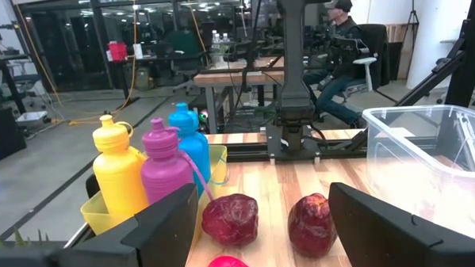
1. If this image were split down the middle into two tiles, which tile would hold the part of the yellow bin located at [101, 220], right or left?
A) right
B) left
B)
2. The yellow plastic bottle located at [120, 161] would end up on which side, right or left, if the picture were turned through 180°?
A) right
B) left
A)
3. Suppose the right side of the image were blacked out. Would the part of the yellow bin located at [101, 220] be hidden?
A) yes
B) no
B)
